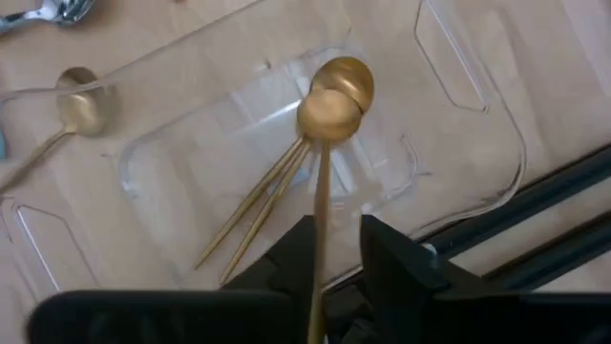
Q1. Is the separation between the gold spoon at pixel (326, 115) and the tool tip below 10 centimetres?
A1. no

